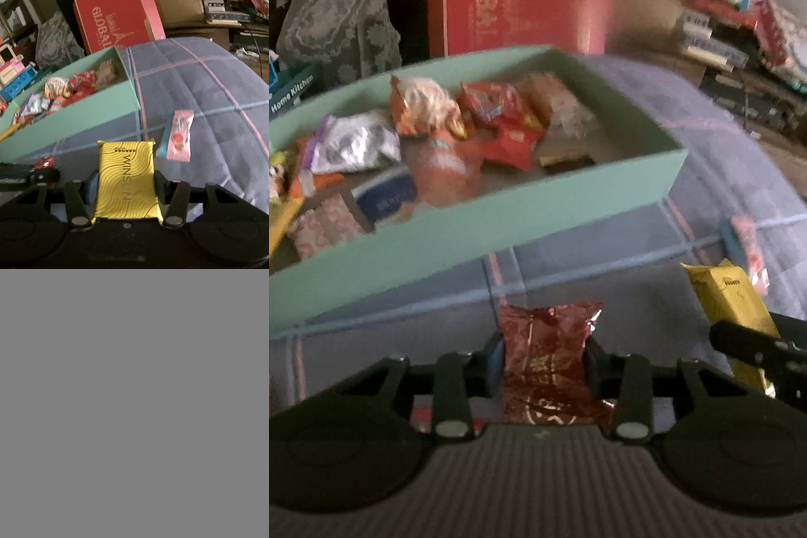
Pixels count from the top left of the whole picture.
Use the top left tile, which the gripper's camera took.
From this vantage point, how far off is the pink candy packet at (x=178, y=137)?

Around 7.3 inches.

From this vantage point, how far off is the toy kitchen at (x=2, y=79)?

Around 27.9 inches.

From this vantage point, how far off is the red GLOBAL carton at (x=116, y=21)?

Around 20.3 inches.

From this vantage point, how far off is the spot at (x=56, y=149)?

Around 10.3 inches.

